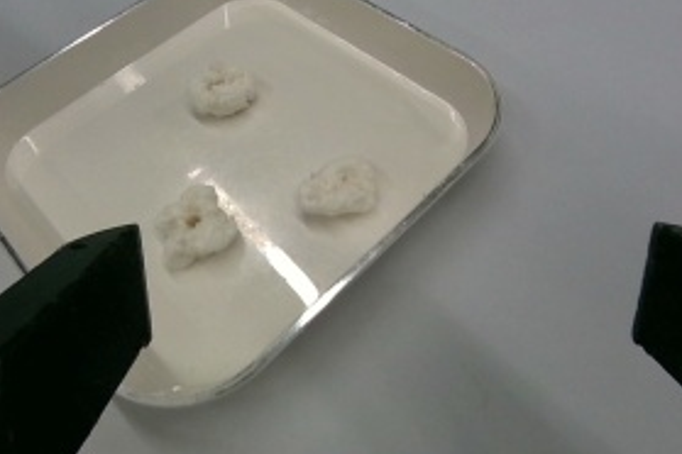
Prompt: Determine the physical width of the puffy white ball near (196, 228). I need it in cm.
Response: 2.0 centimetres

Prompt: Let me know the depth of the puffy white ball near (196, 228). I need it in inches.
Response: 6.4 inches

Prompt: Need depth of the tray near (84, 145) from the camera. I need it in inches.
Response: 7.8 inches

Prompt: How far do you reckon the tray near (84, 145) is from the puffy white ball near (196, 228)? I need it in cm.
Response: 7.0 centimetres

